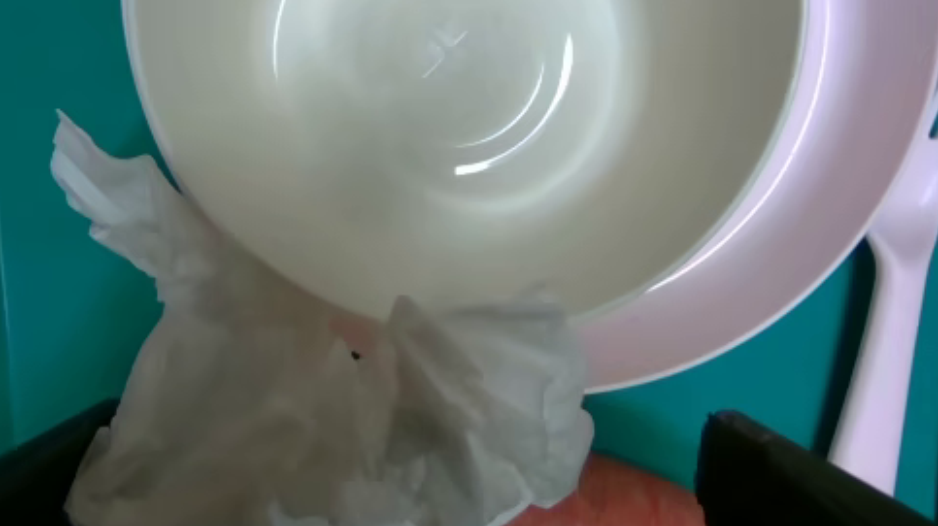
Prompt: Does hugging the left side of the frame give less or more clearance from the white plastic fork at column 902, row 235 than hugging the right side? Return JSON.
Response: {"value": "more"}

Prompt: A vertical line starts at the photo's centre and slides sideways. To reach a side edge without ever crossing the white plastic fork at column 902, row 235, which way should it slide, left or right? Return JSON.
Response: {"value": "left"}

